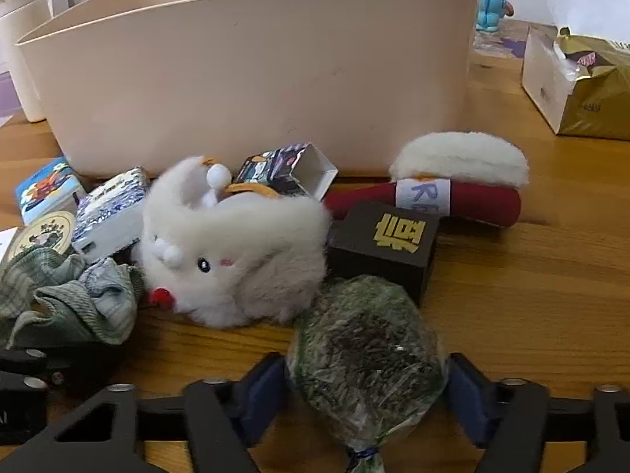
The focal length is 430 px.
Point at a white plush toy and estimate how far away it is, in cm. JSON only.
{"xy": [230, 260], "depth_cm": 15.8}
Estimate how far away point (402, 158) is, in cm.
19.9
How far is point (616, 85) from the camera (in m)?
0.254
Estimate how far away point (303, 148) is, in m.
0.195
